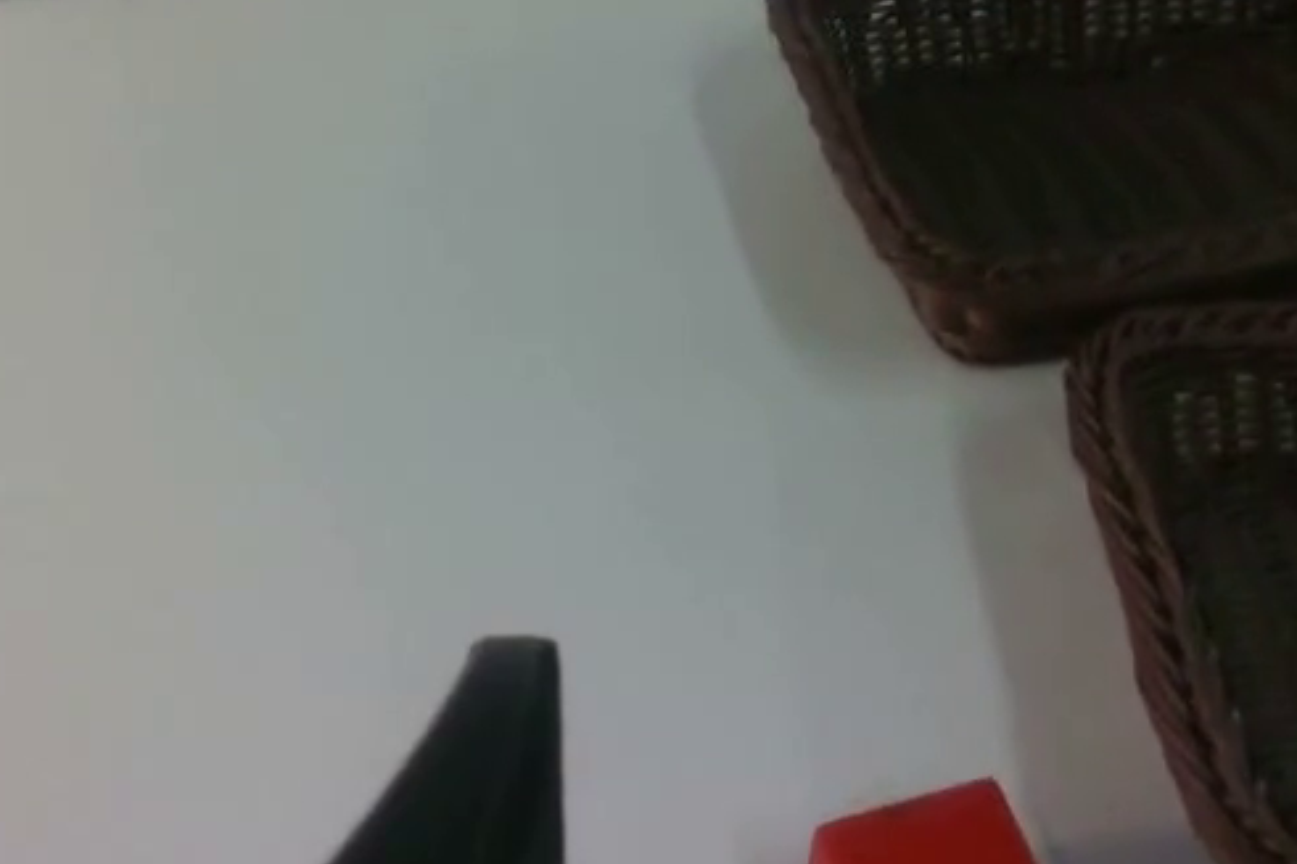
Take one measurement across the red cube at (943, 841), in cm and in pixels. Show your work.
Physical size ~ 5.2 cm
Edge pixels: (812, 841), (1028, 841)
Size in pixels = 1028 - 812 = 216 px
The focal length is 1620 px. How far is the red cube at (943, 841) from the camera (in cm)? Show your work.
Depth = focal length * physical size / size in pixels = 1620 * 5.2 / 216 = 39.0 cm
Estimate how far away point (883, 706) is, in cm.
47.1
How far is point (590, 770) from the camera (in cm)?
45.7
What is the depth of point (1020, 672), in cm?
47.9
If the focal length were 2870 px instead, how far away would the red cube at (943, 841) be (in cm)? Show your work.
Depth = focal length * physical size / size in pixels = 2870 * 5.2 / 216 = 69.1 cm
